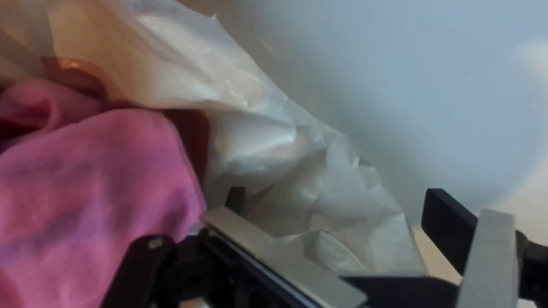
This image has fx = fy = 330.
Compare the depth of the spot at pixel (x=112, y=194) and the spot at pixel (x=28, y=54); which is closer to the camera?
The spot at pixel (x=112, y=194).

So how far away from us is the pink cloth @ (x=95, y=182) in this picture?
Around 5.1in.

I need the actual distance from the pink cloth @ (x=95, y=182) to the white bag @ (x=272, y=142), not the on-screen one.
Around 2.9in.

